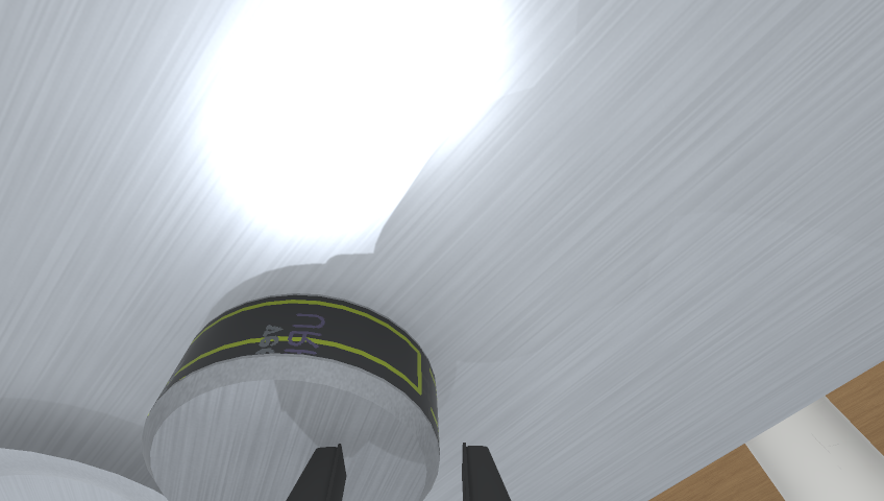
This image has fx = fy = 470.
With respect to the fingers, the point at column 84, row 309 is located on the left.
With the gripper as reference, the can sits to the left.
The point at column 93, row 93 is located 120 millimeters from the end effector's fingertips.
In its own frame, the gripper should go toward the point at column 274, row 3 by 27 millimeters left and 106 millimeters up.
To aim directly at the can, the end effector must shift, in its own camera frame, up.
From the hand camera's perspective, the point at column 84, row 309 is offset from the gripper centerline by 23 millimeters up.
